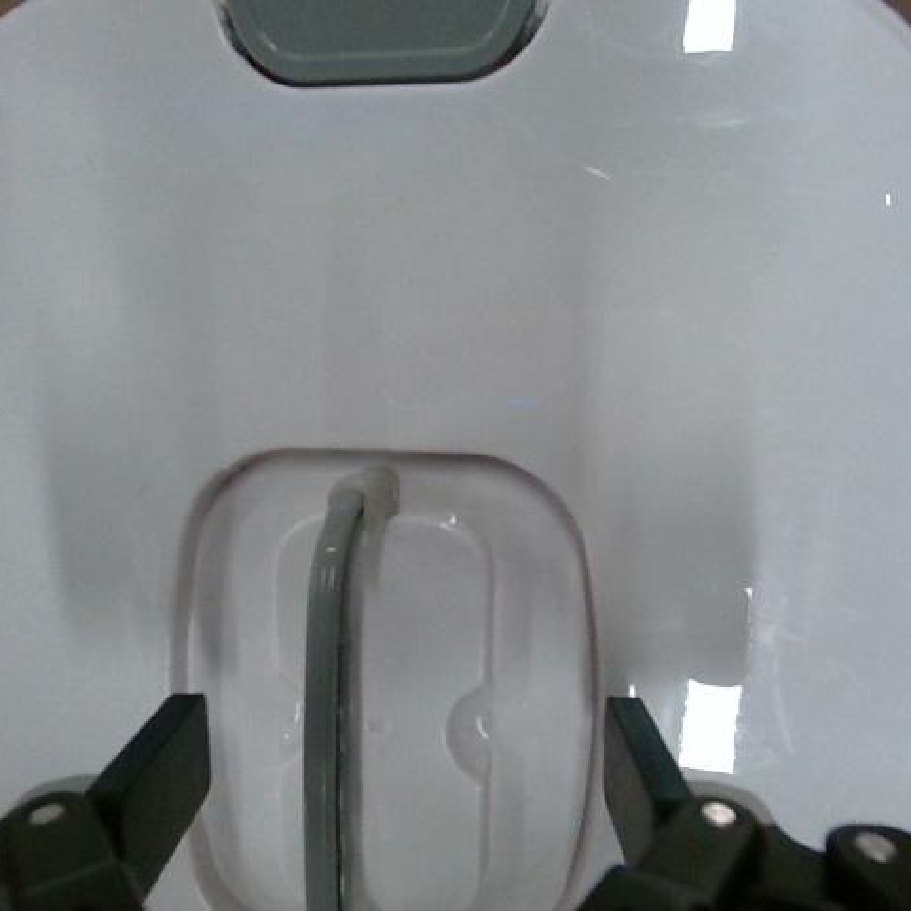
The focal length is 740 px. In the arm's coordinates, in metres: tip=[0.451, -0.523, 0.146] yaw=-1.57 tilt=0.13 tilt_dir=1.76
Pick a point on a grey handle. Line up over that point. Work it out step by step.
Grey handle: pixel (333, 646)
Going straight down, the gripper lands at: (405, 741)
Offset right in the picture ≈ -0.014 m
Offset up in the picture ≈ 0.024 m
Picture right, in the arm's axes = (cos(yaw), sin(yaw)) = (cos(-1.57), sin(-1.57)) = (0.001, -1.000)
Picture up, in the arm's axes = (-sin(yaw), cos(yaw)) = (1.000, 0.001)
Move = offset right × picture right + offset up × picture up = -0.014 × (0.001, -1.000) + 0.024 × (1.000, 0.001) = (0.024, 0.014) m
Target = tip + move = (0.451, -0.523) + (0.024, 0.014) = (0.475, -0.509) m
Distance to move = √(0.024² + 0.014²) = 0.028 m
Lined up before moving (within 0.02 m)? 0.028 ≥ 0.02, so no
